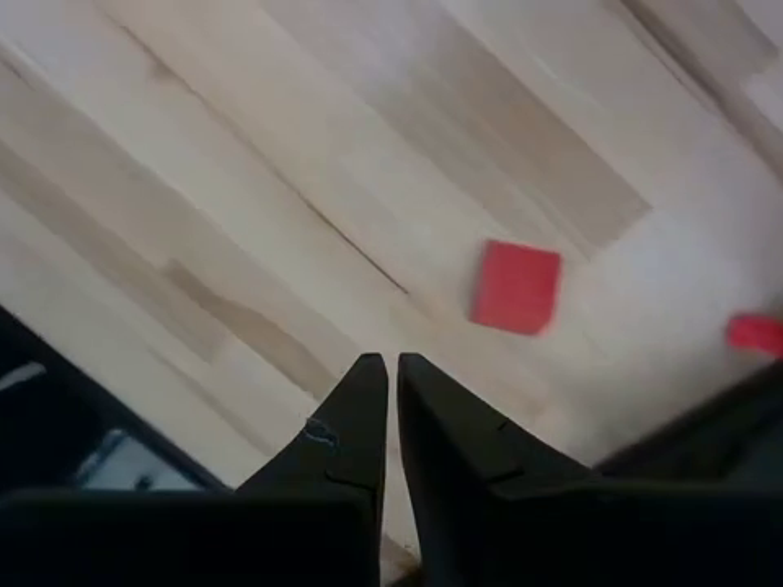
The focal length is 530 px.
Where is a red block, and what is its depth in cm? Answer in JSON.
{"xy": [517, 286], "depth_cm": 21.9}
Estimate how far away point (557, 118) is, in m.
0.195
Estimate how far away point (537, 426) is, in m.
0.253
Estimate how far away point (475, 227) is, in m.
0.220
